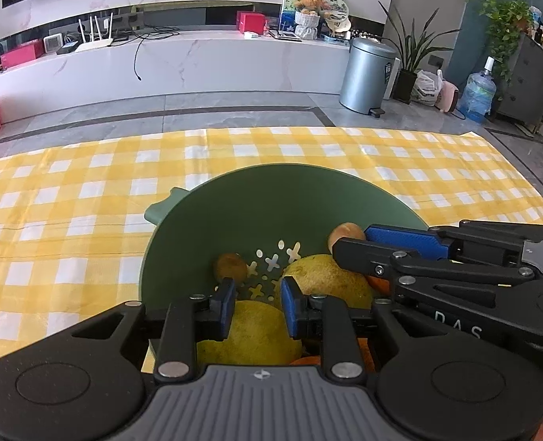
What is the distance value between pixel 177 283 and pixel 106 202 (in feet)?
0.539

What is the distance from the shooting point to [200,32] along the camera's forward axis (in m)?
1.331

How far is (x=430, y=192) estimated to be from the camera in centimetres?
37.1

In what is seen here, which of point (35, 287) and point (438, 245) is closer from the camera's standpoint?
point (438, 245)

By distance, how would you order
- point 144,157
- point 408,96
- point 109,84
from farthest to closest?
point 408,96
point 109,84
point 144,157

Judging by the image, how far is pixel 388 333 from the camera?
0.077 metres

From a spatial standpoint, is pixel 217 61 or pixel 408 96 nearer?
pixel 217 61

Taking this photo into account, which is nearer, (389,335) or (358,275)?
(389,335)

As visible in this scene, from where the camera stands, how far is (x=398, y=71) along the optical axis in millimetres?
1666

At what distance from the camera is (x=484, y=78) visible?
5.538ft

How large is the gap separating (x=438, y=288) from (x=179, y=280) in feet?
0.484

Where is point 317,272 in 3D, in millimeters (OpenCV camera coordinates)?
(29, 33, 182)

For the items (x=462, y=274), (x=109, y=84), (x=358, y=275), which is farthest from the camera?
(x=109, y=84)

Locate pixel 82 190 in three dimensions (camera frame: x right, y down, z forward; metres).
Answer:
(-0.215, -0.033, 0.284)

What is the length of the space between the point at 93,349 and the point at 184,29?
1.772 metres

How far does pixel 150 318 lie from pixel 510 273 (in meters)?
0.141

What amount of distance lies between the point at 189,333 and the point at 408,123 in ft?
5.858

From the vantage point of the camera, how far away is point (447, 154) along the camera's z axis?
1.513 ft

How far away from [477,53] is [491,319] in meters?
2.883

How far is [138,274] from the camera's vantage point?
0.227m

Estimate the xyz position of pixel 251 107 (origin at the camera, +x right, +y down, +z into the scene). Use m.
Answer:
(-0.093, -0.553, 1.369)

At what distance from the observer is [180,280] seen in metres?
0.182

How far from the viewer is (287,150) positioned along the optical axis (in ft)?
1.260
